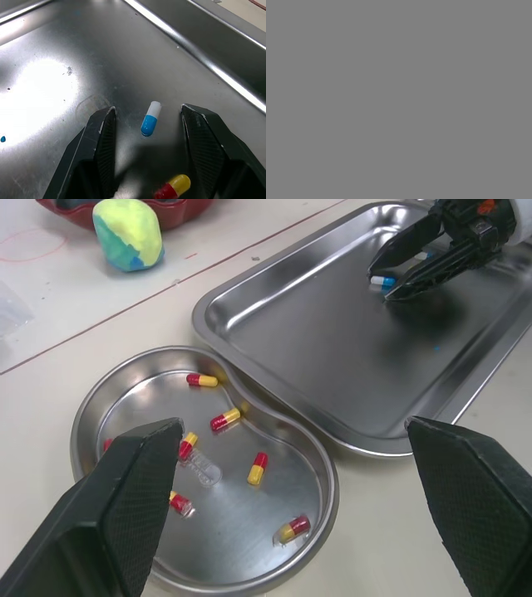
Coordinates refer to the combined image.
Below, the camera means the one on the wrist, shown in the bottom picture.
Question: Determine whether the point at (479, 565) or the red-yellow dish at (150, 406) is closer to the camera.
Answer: point at (479, 565)

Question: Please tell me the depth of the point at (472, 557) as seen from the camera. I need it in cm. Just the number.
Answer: 7.0

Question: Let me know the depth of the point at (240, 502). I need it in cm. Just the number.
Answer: 18.4

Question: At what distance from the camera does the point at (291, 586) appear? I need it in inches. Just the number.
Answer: 6.1

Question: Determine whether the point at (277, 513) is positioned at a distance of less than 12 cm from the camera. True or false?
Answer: False

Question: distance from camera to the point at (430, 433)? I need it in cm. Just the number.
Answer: 8.8

